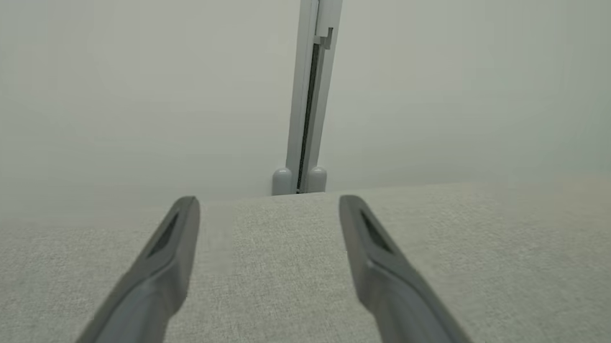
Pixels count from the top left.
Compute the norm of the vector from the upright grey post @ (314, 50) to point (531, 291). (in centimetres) About 50.1 centimetres
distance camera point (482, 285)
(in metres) About 0.266 metres
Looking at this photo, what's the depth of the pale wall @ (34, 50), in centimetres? About 48.4 centimetres
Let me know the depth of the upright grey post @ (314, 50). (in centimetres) About 63.5 centimetres
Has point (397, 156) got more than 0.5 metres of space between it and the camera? Yes
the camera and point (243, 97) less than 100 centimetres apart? Yes
